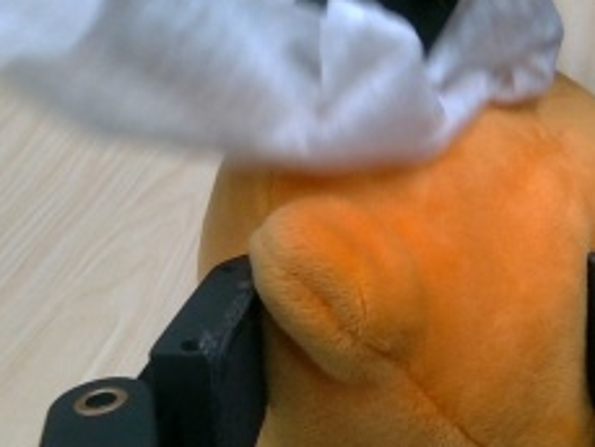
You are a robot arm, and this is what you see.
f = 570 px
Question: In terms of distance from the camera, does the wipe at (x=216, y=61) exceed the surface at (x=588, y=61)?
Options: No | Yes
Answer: No

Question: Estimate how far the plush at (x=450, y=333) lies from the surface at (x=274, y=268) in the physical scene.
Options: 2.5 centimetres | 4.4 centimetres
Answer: 2.5 centimetres

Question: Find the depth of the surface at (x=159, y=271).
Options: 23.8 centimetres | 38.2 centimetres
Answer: 23.8 centimetres

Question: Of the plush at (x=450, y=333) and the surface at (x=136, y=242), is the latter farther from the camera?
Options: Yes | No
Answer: Yes

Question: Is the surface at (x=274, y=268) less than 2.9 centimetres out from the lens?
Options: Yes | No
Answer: No

